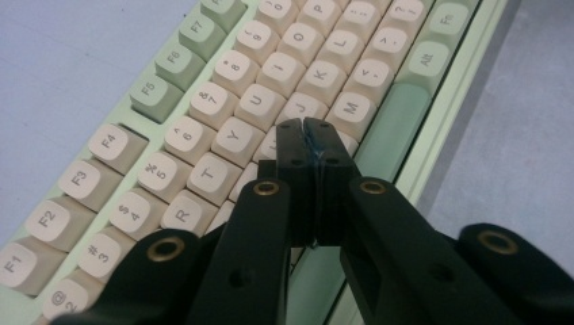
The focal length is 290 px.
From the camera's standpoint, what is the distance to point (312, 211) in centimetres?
8.9

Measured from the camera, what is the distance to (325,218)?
0.09 m

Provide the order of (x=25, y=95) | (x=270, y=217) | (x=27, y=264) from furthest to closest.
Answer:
(x=25, y=95) > (x=27, y=264) > (x=270, y=217)

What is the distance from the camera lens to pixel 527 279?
53 millimetres

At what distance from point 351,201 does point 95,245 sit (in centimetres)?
10.0

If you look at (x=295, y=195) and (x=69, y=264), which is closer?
(x=295, y=195)

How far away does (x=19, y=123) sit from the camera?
0.619 ft

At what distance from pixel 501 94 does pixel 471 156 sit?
0.04 meters

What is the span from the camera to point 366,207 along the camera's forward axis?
0.07 meters

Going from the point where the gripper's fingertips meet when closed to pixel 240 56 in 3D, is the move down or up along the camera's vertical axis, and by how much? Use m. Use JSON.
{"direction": "up", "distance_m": 0.044}

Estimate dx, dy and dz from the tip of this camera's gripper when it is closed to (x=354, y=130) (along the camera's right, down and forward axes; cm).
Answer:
(2.2, -0.8, 1.2)

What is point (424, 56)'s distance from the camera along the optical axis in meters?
0.13

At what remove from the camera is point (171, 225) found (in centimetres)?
11.4

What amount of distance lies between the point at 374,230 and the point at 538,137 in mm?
123

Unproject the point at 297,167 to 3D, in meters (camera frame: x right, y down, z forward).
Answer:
(0.003, 0.001, 0.084)

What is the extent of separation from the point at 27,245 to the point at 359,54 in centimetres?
15.8

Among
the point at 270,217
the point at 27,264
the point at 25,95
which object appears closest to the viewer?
the point at 270,217

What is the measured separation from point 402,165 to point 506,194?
0.169 ft

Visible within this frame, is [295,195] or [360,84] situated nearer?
[295,195]

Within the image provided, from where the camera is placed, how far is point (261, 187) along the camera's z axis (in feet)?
0.26

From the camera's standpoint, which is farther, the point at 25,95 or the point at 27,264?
the point at 25,95

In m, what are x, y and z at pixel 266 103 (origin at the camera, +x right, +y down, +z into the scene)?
(-0.009, -0.026, 0.128)

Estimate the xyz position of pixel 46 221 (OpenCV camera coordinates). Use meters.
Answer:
(-0.096, 0.023, 0.116)

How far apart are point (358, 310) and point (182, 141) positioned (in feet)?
0.31

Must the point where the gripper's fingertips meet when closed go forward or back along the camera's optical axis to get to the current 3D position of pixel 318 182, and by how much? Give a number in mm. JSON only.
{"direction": "back", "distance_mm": 22}

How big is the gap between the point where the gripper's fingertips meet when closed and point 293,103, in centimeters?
2.8

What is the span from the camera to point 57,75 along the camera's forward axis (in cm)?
19.9
